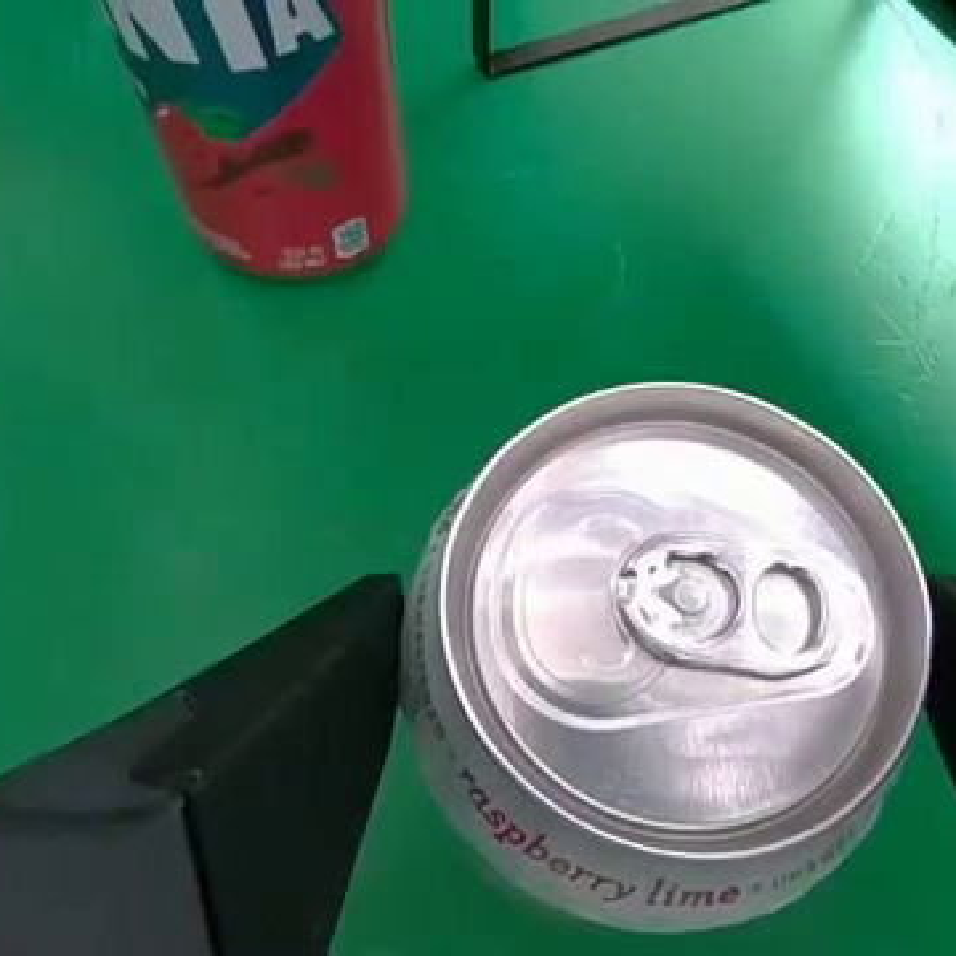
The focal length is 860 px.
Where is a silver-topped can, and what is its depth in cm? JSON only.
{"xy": [667, 620], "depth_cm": 9.7}
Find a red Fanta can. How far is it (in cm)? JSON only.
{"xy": [261, 70], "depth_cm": 19.2}
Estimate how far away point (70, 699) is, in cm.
18.5
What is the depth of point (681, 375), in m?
0.24
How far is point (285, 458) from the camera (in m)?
0.21
